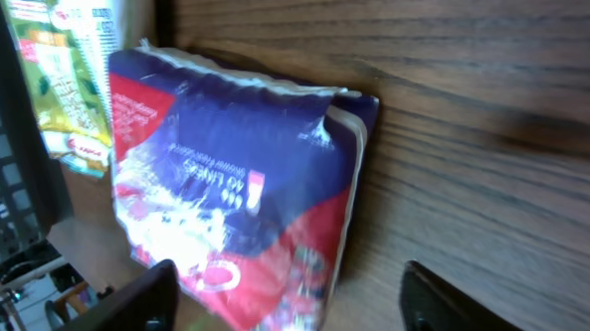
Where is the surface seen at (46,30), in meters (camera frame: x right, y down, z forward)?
(-0.158, -0.086, 0.198)

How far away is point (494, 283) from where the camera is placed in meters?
0.13

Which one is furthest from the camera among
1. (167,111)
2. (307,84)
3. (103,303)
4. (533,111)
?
(307,84)

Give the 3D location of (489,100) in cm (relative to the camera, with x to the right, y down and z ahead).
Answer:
(6.7, -2.2, 11.2)

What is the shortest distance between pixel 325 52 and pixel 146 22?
107 millimetres

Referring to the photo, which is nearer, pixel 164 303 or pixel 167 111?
pixel 164 303

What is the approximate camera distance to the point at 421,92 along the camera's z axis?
4.90 inches

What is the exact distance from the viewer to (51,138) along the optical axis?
9.80 inches

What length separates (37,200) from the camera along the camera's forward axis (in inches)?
16.17

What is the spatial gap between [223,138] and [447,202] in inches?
3.65

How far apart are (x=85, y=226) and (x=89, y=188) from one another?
0.09 m

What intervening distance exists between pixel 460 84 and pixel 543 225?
58 millimetres

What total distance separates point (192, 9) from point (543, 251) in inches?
7.94

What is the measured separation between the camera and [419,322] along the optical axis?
0.08 m

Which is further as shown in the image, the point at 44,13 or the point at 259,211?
the point at 44,13

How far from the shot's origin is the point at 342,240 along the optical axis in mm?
125

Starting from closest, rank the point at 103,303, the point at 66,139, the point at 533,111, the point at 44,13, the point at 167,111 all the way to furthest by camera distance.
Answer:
the point at 103,303, the point at 533,111, the point at 167,111, the point at 44,13, the point at 66,139

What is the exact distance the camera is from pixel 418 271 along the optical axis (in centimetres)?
8.4

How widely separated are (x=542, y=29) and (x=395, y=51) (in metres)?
0.04

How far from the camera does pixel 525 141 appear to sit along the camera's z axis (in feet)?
0.36

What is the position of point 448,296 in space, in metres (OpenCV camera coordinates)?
(0.033, 0.029, 0.071)

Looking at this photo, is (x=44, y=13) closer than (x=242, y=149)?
No

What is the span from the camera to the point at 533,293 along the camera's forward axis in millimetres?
125
